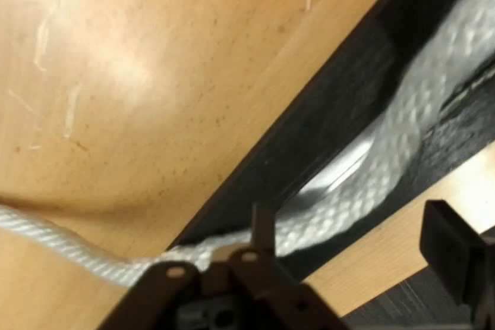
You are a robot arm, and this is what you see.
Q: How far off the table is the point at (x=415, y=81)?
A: It's 6.7 cm up.
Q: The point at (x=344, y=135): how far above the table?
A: Its height is 5.8 cm.
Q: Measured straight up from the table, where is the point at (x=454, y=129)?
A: It's 5.8 cm up.
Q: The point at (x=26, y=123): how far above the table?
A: Its height is 0.0 cm.
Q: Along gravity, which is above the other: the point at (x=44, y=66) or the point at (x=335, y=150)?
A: It's the point at (x=335, y=150).
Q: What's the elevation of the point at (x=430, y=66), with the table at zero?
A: It's 6.7 cm up.
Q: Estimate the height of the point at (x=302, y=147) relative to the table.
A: It's 5.7 cm up.
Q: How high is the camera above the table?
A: It's 21.0 cm up.
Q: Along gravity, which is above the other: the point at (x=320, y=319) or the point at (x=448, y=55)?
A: It's the point at (x=320, y=319).
